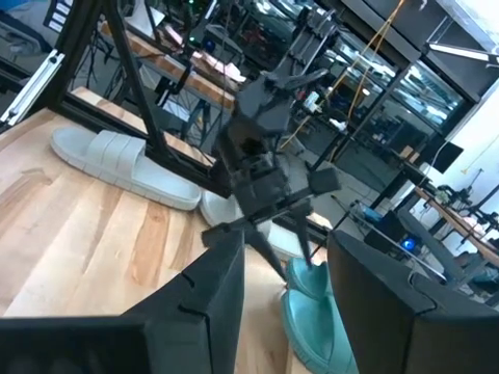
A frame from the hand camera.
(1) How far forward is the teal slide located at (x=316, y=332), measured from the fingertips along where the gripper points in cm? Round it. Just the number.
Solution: 23
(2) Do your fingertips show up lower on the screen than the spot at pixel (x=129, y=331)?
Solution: no
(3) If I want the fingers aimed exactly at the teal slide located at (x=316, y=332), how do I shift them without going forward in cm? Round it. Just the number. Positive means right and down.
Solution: [6, 27]
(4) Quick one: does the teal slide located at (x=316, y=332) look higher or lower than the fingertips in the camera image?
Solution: lower
